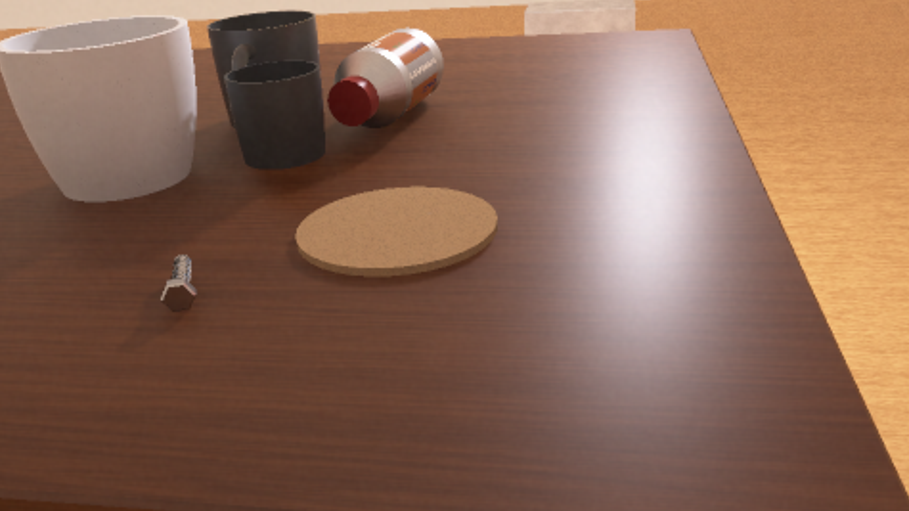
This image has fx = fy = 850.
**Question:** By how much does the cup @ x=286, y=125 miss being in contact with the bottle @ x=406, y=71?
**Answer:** approx. 0.007 m

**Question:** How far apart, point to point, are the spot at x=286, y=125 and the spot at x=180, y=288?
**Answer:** approx. 0.174 m

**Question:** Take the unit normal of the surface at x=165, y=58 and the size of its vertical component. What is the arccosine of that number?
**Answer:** approx. 88 degrees

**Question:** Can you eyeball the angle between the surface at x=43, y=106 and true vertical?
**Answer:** approx. 5 degrees

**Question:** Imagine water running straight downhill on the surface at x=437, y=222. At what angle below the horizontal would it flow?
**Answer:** approx. 0 degrees

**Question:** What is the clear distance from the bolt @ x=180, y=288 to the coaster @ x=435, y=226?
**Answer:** approx. 0.048 m

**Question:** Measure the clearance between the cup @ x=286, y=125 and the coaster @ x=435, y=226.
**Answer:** approx. 0.076 m

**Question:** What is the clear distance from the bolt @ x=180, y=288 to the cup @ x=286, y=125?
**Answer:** approx. 0.137 m

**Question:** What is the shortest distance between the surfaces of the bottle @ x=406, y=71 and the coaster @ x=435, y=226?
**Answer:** approx. 0.095 m

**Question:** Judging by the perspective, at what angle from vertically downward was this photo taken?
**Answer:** approx. 65 degrees

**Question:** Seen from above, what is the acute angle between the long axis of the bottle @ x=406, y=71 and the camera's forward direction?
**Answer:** approx. 20 degrees

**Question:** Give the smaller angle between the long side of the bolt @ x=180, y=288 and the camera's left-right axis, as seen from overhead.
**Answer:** approx. 76 degrees

